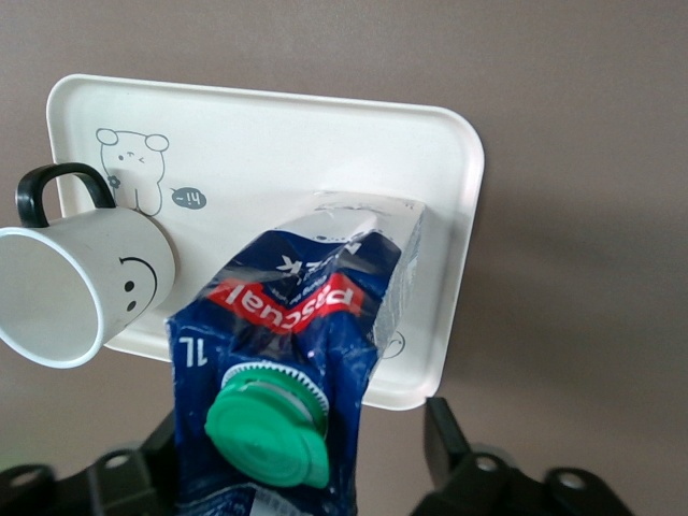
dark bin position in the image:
Dark bin not found
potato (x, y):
Potato not visible
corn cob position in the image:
Not in view
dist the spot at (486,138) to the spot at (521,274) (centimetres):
9.3
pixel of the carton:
(290,323)
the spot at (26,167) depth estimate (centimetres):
33.0
